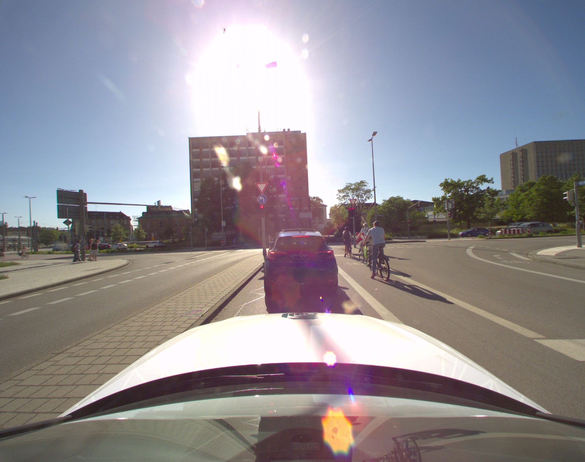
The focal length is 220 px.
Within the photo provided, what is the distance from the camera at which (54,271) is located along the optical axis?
40.9 feet

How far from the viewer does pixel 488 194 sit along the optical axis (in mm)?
41970

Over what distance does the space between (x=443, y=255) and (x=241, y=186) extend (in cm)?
4588

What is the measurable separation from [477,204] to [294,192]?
5256cm

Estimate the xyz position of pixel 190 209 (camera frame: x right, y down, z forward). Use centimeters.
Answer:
(-3833, -705, 7917)

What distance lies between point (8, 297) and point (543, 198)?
238 feet

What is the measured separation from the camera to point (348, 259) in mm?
11296

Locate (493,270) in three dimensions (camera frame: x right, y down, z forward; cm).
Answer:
(694, 142, 773)

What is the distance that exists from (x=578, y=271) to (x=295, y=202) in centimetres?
7407

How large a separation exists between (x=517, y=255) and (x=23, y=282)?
73.6 ft

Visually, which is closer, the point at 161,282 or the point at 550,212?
the point at 161,282

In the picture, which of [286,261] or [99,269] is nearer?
[286,261]

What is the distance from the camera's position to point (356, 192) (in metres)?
72.1

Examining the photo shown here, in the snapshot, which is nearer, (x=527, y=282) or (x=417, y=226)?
(x=527, y=282)

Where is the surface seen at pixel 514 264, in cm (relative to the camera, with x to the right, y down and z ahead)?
(860, 137, 865)

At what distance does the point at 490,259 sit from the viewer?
10024 millimetres

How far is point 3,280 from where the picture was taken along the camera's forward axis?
10.2m

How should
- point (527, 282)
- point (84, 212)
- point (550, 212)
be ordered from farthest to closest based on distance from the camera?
point (550, 212)
point (84, 212)
point (527, 282)

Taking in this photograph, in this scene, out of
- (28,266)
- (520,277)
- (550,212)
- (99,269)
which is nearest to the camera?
(520,277)

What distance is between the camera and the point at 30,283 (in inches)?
332

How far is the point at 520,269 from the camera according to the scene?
7721 mm

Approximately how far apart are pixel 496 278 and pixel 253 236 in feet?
176

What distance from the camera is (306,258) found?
4965 millimetres
